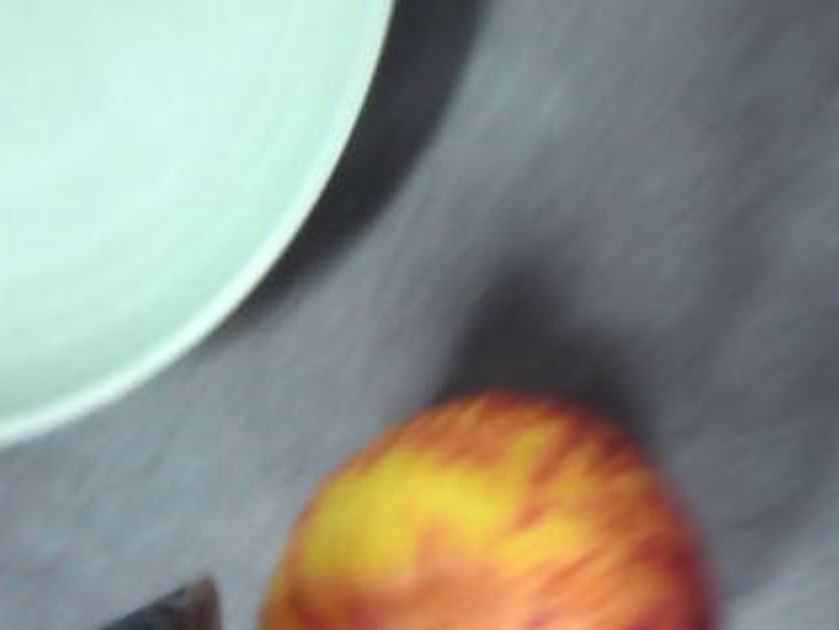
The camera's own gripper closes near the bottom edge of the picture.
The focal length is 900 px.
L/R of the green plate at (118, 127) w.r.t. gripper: left
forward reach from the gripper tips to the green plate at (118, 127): 0.062 meters
